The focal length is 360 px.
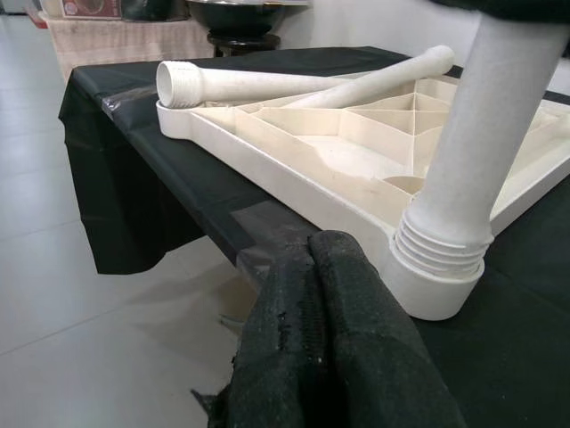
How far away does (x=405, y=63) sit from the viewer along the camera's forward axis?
0.525 meters

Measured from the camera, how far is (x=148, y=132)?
43.3cm

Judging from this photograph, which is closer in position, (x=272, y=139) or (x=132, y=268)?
(x=272, y=139)

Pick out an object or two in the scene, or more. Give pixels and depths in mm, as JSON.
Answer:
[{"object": "socket", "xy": [433, 295], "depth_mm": 206}]

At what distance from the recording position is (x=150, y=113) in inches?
18.16

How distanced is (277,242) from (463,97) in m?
0.171

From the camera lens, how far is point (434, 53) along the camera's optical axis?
22.05 inches

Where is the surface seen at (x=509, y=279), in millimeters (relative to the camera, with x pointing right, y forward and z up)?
(167, 269, -48)

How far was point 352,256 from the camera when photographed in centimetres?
7.9

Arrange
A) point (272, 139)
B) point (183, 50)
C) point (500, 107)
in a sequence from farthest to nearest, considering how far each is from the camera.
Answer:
1. point (183, 50)
2. point (272, 139)
3. point (500, 107)

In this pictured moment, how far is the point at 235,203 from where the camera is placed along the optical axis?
0.330 m

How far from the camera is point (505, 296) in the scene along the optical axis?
25.3cm

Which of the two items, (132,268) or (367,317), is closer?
(367,317)

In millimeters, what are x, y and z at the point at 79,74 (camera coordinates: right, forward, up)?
(-353, 608, 239)

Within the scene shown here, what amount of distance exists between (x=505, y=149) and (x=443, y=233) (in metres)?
0.050

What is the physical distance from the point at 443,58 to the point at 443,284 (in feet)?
1.590

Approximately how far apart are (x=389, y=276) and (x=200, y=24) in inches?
43.73

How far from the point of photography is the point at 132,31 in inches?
43.50
